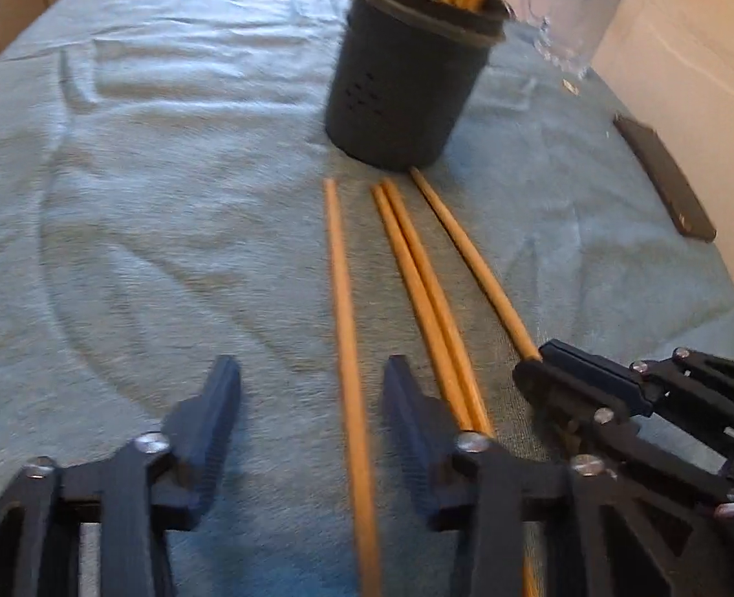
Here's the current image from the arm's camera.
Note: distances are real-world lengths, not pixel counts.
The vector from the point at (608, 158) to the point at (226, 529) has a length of 37.8 cm.
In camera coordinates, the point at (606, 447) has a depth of 10.7 cm.
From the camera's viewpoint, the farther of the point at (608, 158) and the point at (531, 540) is the point at (608, 158).
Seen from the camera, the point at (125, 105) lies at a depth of 18.8 cm.
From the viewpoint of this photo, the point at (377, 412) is 14.4 cm away.
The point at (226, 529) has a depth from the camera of 11.0 cm.
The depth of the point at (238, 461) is 12.2 cm.
